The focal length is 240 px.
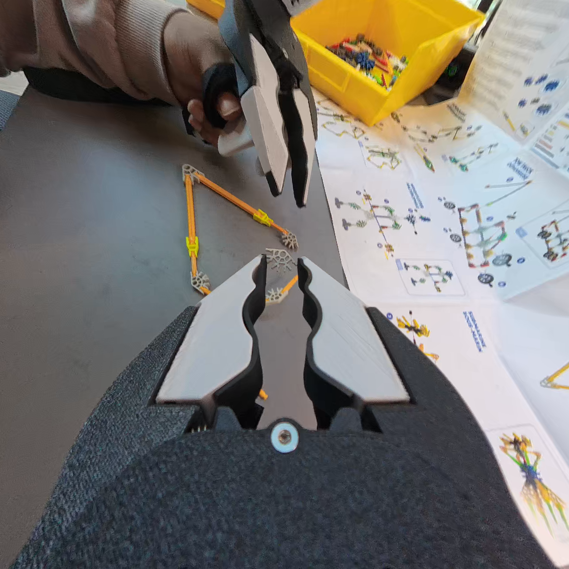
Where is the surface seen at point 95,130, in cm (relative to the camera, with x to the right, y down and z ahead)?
(-19.7, -16.1, 25.0)

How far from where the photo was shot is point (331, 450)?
5.0 centimetres

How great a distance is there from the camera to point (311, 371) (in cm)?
7.2

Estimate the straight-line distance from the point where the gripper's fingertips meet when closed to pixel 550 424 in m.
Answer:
0.26

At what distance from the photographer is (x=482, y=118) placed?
36.6 cm

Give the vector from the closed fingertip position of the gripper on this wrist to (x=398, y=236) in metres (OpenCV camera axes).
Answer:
(0.134, -0.042, 0.126)

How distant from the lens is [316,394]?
0.07 m

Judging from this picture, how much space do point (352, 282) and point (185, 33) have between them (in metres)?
0.26

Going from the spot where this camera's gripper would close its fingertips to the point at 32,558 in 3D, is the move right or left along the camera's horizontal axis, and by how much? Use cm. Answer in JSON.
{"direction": "left", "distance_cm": 4.2}

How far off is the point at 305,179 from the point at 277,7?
0.453 feet

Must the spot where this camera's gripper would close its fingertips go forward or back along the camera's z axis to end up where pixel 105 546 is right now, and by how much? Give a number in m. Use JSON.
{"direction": "back", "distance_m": 0.114}

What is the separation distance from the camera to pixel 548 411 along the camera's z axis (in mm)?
203

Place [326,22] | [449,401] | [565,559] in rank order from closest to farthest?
[449,401] < [565,559] < [326,22]

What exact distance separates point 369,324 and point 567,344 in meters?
0.27

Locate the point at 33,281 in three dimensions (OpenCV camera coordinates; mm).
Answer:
(-185, -2, 176)

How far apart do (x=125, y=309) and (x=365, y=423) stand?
18.6 cm

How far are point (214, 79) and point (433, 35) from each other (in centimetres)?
52.2

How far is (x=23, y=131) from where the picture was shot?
23.0 centimetres

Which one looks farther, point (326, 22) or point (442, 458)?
point (326, 22)

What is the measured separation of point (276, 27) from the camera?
0.18 m

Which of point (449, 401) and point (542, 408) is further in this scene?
point (542, 408)

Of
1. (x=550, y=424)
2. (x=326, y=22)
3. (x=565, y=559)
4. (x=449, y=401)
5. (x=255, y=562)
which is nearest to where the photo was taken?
(x=255, y=562)

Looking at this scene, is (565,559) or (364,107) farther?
(364,107)

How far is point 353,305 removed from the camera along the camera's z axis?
97mm

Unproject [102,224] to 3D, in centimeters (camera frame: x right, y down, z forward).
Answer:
(-15.8, -5.2, 20.7)

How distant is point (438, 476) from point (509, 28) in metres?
0.55

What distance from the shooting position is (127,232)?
20.8 cm
